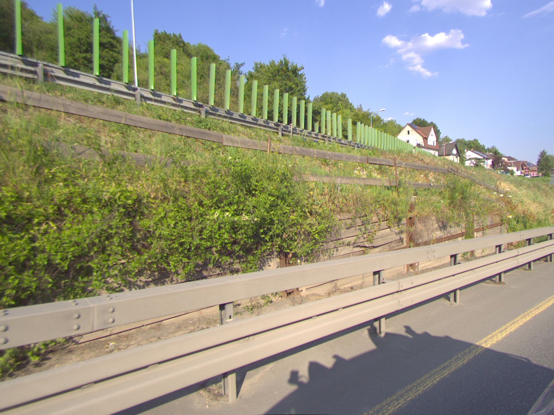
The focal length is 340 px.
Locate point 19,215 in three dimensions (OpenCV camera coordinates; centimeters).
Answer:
(-227, 7, 316)

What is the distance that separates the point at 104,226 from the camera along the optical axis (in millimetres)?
3548

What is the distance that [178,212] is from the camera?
3888 millimetres

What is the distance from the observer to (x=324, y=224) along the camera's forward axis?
17.7ft

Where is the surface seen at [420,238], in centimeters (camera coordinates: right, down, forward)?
(331, 68, 777)

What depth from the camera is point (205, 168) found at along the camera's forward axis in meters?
4.12

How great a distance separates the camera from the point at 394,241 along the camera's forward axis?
23.7ft

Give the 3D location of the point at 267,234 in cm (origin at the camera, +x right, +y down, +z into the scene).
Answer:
(-13, 35, 473)

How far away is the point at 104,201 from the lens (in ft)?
11.7

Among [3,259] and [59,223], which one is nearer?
[3,259]

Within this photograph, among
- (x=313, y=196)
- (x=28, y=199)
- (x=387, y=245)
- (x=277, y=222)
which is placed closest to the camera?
(x=28, y=199)

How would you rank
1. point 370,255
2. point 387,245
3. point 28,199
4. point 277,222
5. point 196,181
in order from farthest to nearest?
point 387,245 → point 370,255 → point 277,222 → point 196,181 → point 28,199

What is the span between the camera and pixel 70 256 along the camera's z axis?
3241 millimetres

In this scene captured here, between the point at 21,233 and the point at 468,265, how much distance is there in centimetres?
918

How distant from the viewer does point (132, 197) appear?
372 cm

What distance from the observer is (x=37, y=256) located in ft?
10.2

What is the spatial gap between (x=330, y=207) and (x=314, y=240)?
70 cm

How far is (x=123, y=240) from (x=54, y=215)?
67 cm

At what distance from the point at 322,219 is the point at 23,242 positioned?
3822mm

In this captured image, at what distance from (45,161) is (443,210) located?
831 cm

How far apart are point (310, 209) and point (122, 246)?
290 centimetres

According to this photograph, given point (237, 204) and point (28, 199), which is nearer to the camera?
point (28, 199)
